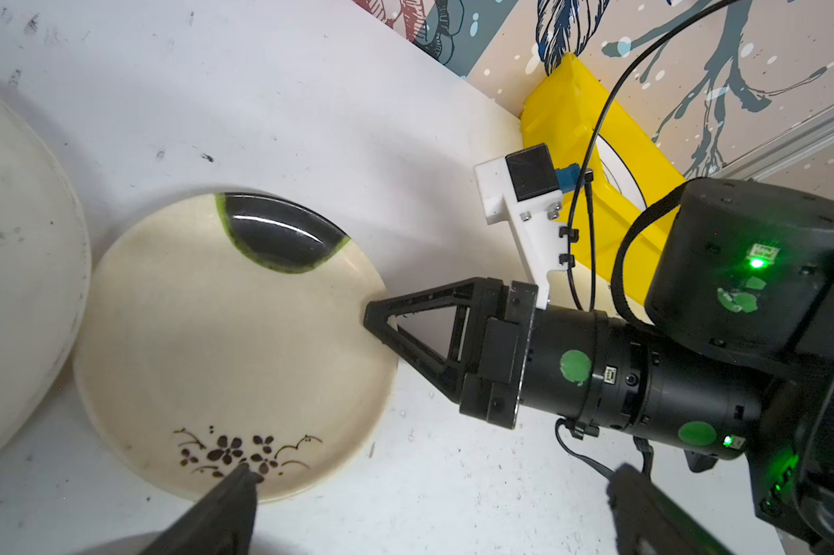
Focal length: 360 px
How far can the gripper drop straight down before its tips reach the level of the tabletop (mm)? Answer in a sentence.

The drop is 121 millimeters.

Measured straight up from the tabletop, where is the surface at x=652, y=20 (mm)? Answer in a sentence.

It's 182 millimeters up.

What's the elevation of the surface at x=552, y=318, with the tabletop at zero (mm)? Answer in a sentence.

Its height is 103 millimeters.

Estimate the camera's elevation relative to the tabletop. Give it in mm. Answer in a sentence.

The camera is at 207 millimeters.

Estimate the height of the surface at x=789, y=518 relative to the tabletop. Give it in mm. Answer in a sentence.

It's 155 millimeters up.

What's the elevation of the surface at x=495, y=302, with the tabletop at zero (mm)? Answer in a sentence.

Its height is 87 millimeters.

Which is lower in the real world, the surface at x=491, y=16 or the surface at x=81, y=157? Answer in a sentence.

It's the surface at x=81, y=157.

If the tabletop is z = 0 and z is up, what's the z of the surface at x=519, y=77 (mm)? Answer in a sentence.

Its height is 36 millimeters.

